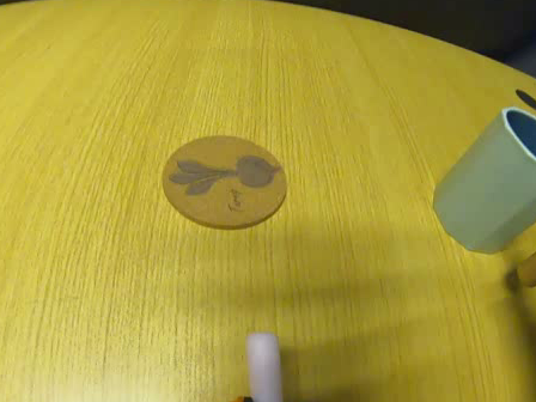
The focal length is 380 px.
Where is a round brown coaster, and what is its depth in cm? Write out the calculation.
Pixel: (225, 181)
Opposite edges: (163, 182), (286, 182)
Size in the image = 286 − 163 = 123 px
True size ≈ 8.2 cm
Depth = focal length × true size ÷ size in the image = 380 × 8.2 ÷ 123 = 25.3 cm
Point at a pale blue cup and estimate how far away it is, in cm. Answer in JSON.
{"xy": [511, 178], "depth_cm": 19.2}
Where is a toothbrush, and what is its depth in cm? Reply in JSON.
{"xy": [265, 372], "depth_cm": 14.1}
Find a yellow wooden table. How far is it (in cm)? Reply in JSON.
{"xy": [11, 250], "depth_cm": 19.2}
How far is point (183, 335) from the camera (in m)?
0.189
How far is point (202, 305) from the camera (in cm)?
20.0
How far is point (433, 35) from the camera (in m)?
0.500
